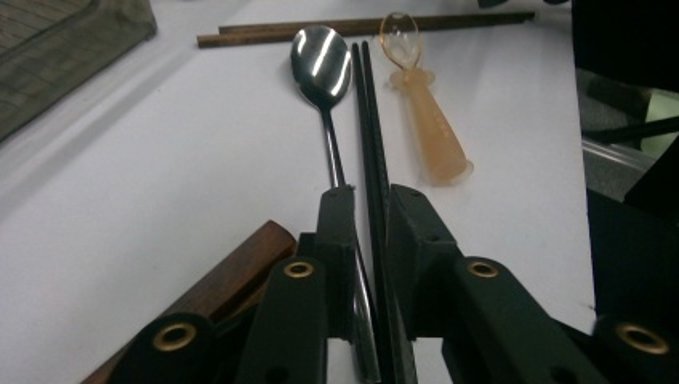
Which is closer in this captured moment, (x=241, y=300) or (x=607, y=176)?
(x=241, y=300)

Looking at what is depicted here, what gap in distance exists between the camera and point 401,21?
0.805 ft

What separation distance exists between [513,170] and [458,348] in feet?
0.468

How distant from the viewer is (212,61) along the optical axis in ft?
0.663

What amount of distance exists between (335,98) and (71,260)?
13.9 centimetres

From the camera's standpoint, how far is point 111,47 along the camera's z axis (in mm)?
183

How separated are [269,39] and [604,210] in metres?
0.267

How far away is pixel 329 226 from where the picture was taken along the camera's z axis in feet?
0.273

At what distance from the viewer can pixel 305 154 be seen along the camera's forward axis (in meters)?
0.172

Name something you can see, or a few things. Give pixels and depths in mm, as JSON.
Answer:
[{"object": "black chopsticks", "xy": [369, 120], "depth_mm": 186}, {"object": "steel spoon", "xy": [321, 64], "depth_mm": 192}]

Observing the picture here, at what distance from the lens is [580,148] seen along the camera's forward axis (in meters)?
0.200

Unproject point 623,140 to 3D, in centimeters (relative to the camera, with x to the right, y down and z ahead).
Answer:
(76.9, -14.1, 93.2)

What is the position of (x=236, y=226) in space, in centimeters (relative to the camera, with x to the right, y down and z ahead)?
(-4.3, 1.4, 14.5)

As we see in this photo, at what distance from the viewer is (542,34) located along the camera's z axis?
0.269 m

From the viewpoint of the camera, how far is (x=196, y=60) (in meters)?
0.201

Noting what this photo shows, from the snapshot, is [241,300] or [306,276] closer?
[306,276]

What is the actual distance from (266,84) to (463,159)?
0.115 metres
